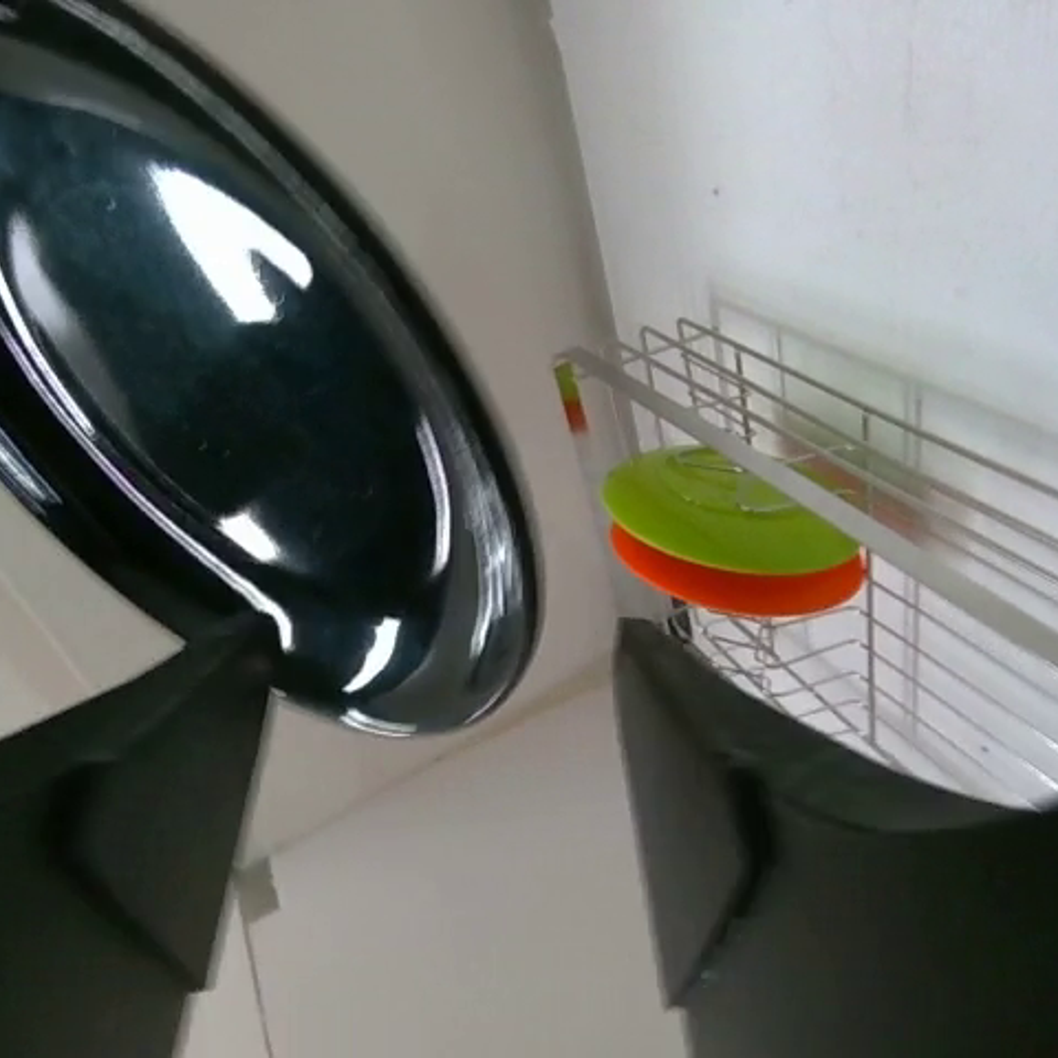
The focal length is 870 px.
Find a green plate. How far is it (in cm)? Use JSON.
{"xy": [682, 501], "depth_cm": 48.9}
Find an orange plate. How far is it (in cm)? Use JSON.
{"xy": [717, 589], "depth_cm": 46.5}
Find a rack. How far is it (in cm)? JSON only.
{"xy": [997, 508], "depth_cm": 42.1}
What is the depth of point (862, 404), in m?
0.48
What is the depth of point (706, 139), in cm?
49.8
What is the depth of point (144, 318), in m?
0.16
